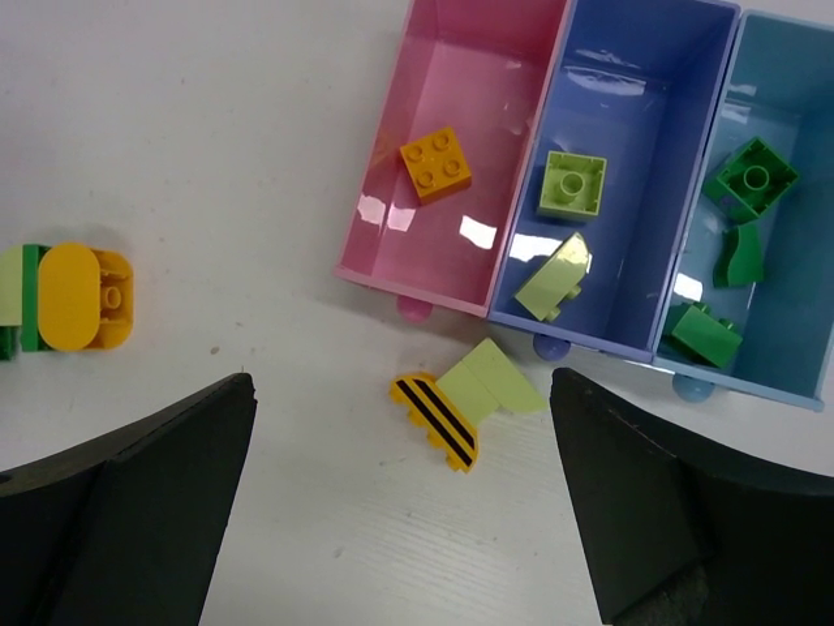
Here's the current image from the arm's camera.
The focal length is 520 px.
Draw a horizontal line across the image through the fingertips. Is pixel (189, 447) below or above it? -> below
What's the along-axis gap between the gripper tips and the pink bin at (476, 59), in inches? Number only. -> 9.3
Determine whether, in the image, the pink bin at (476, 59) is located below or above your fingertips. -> above
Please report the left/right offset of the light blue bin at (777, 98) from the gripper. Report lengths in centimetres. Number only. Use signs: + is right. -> 20.4
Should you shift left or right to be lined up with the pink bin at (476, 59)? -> right
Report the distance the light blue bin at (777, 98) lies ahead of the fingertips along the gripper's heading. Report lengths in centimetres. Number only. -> 19.0
